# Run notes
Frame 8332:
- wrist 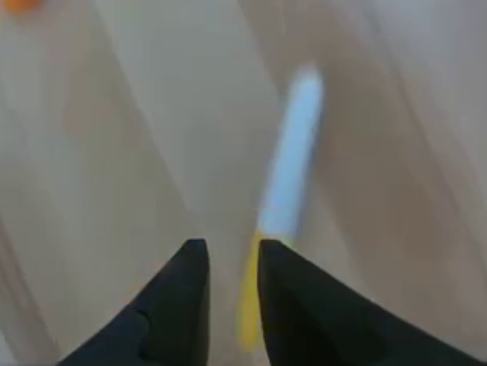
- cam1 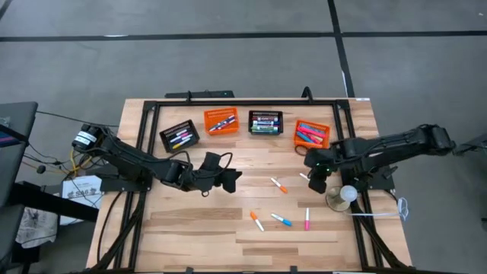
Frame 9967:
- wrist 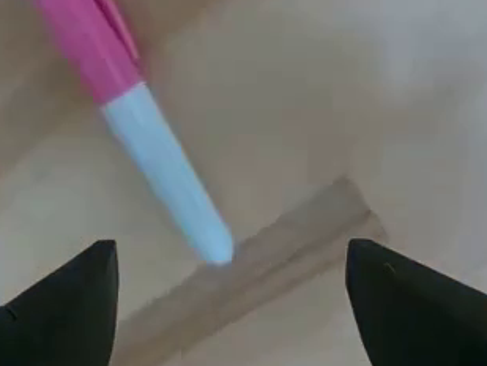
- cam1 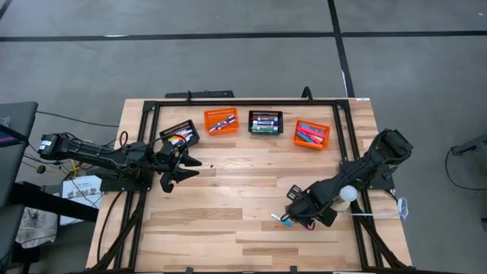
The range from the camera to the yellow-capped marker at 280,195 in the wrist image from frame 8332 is 16.7 cm.
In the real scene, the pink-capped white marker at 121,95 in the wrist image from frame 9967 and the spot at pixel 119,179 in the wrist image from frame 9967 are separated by 2.4 cm, point to point.
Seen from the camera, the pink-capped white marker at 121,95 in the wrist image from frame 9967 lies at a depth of 11.5 cm.
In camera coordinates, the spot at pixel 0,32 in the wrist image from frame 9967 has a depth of 11.4 cm.
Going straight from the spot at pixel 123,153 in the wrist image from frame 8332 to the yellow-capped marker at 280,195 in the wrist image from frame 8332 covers 5.4 cm.
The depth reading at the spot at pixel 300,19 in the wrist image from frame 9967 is 11.8 cm.
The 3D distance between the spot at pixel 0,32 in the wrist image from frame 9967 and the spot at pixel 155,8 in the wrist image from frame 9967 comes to 3.7 cm.
